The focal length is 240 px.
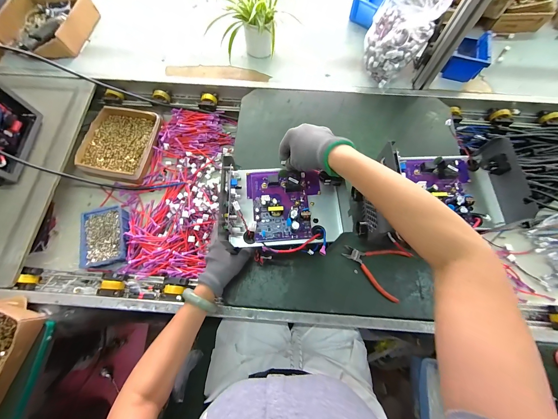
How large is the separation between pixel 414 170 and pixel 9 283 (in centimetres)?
90.0

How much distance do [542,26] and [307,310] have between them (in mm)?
1208

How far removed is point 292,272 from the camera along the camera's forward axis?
21.11 inches

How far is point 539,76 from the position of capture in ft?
2.517

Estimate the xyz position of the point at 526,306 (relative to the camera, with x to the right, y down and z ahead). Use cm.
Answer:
(58.6, 23.1, 57.1)

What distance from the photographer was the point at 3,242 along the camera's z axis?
575 millimetres

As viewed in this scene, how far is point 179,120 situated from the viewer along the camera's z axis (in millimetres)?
733

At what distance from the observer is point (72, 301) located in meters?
0.528

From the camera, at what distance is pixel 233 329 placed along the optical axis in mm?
589

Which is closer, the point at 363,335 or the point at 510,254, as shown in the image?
the point at 510,254

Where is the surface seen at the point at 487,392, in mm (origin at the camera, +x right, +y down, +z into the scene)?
(178, 156, 205)

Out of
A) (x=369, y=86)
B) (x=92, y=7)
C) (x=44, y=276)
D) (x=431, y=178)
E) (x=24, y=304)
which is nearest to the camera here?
(x=431, y=178)

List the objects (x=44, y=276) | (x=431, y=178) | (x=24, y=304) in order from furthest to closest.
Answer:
(x=44, y=276), (x=24, y=304), (x=431, y=178)

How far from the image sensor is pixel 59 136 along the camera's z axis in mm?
660

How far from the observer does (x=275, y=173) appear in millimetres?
449

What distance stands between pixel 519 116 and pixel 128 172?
1.149 m

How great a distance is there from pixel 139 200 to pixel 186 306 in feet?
1.296

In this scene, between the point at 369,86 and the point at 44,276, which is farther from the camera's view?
the point at 369,86

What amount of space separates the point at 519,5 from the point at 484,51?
12.38 inches

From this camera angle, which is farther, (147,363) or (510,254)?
(510,254)

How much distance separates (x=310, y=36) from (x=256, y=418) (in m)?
0.973

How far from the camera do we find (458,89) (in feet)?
2.351

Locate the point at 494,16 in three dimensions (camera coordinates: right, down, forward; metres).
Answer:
(0.651, -0.581, 0.726)
